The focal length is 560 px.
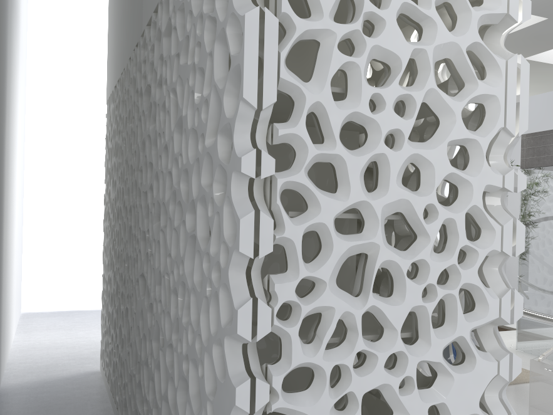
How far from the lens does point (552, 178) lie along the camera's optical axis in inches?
268

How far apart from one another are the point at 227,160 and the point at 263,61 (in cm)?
38

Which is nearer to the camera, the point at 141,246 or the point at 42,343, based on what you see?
the point at 141,246

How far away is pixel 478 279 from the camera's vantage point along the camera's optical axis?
7.25ft

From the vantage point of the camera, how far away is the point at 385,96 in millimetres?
2053

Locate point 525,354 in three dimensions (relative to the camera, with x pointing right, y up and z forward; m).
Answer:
(3.19, -1.88, 7.02)

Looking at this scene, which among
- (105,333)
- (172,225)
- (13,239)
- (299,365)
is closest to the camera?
(299,365)

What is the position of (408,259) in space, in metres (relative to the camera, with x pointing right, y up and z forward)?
(0.50, -0.20, 2.09)

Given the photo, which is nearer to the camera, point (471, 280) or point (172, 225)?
point (471, 280)

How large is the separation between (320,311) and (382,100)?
2.65 feet

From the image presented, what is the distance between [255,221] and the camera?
6.33ft

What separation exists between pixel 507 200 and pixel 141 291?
39.9 feet

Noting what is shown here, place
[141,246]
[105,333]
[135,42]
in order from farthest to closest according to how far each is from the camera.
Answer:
[105,333], [135,42], [141,246]

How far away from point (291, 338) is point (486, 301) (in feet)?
2.86

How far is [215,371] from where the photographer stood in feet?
6.73

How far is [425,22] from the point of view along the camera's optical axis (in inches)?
85.0

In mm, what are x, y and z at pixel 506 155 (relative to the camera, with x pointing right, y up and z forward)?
(1010, 229, 2421)

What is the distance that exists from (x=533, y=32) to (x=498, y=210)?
16.0 ft

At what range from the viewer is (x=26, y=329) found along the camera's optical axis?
28.3 ft

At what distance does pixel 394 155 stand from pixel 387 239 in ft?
3.66

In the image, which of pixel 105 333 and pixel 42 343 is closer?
pixel 105 333

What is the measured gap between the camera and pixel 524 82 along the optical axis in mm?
2312

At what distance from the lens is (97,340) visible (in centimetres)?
797
